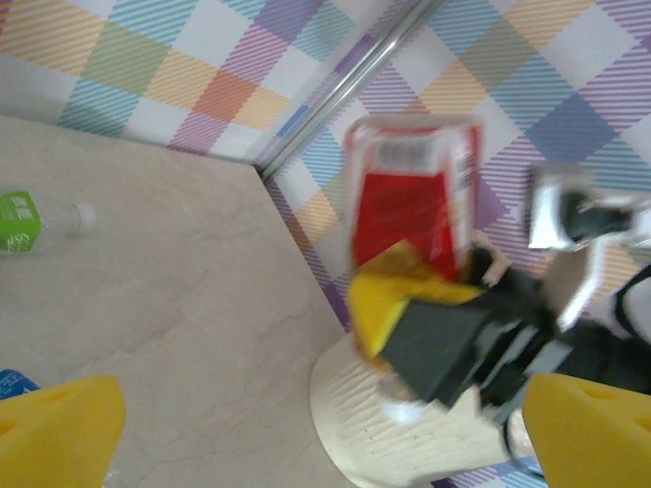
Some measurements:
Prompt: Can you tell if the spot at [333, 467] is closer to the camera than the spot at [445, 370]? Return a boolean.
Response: false

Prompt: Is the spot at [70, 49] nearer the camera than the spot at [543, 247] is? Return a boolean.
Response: false

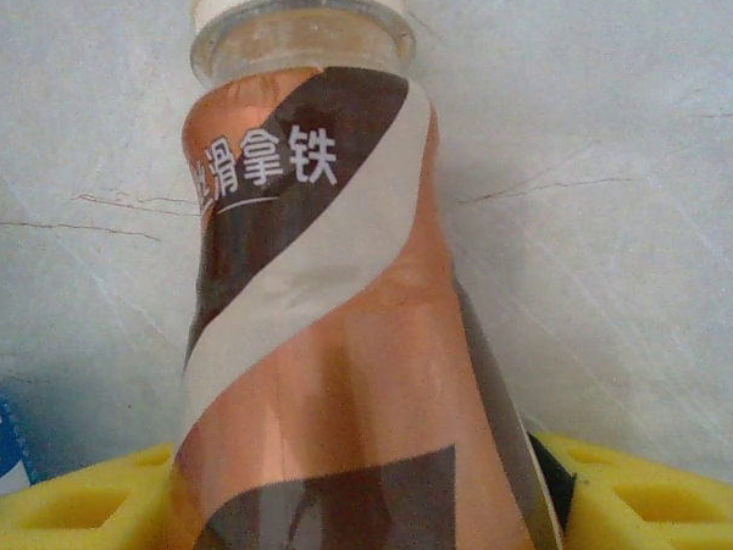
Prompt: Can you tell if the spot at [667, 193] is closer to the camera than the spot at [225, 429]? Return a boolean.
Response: false

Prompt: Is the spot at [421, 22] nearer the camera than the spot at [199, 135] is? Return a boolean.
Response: false

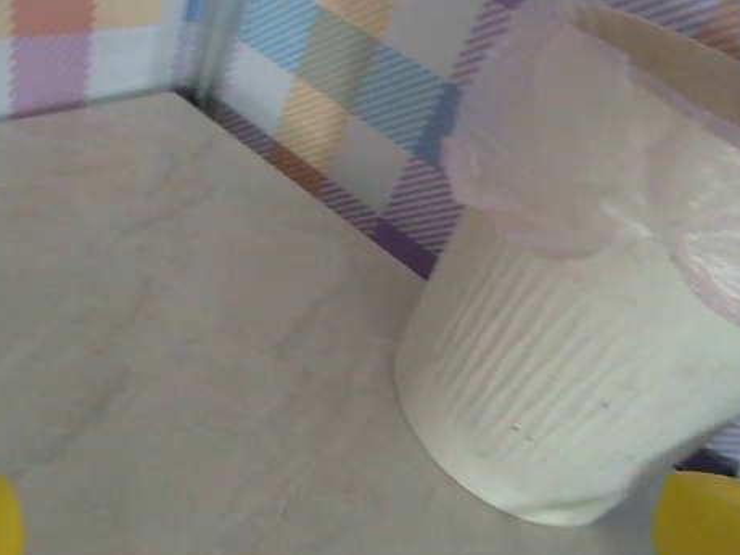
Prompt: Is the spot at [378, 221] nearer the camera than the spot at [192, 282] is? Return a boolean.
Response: false

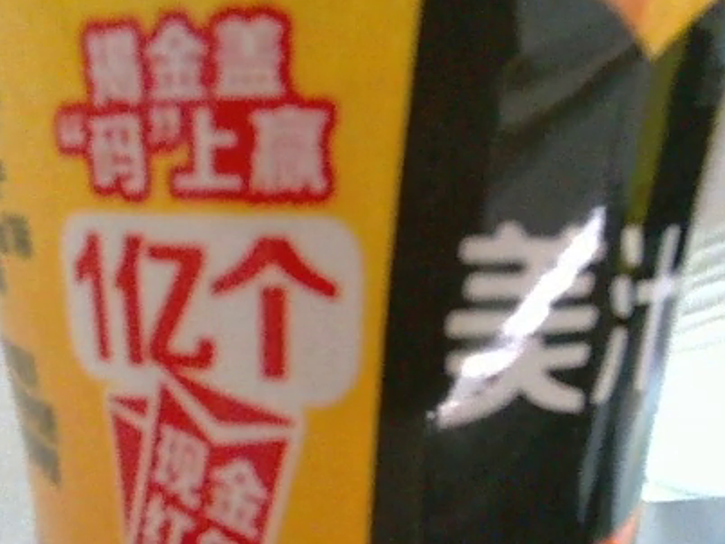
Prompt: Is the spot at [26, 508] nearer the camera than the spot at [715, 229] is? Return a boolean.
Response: true

